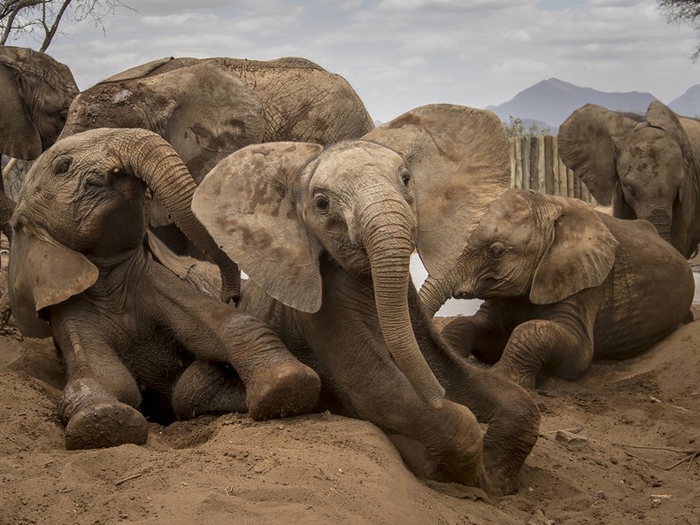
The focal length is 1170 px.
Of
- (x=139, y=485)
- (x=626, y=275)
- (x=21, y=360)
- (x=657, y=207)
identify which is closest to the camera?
(x=139, y=485)

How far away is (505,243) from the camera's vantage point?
7.15m

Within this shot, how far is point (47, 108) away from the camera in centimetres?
930

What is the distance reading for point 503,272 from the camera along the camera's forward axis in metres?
7.20

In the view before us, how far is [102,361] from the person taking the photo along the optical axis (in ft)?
17.5

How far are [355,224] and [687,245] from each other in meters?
6.36

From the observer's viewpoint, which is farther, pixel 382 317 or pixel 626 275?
pixel 626 275

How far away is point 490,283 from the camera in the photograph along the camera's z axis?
724 centimetres

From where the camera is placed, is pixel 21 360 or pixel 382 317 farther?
pixel 21 360

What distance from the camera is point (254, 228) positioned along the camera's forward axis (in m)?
4.84

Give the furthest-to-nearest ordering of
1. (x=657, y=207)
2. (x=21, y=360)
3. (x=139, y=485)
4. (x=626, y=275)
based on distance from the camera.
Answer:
1. (x=657, y=207)
2. (x=626, y=275)
3. (x=21, y=360)
4. (x=139, y=485)

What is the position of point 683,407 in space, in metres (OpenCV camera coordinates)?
(1.90, 0.83, 6.66)

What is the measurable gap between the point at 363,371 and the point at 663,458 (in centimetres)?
182

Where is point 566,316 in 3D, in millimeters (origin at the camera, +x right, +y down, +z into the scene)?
(1368, 341, 7385)

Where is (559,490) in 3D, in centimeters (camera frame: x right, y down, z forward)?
(92, 100, 513)

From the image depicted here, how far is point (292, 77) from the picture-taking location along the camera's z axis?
8910 mm

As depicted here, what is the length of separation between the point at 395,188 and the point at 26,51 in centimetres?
587

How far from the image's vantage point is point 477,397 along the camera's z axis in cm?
516

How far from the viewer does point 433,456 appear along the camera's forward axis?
474 cm

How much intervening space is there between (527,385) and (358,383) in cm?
237

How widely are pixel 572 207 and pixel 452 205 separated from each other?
8.82ft

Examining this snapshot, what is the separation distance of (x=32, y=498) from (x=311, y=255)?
1492mm

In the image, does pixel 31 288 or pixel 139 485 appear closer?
pixel 139 485
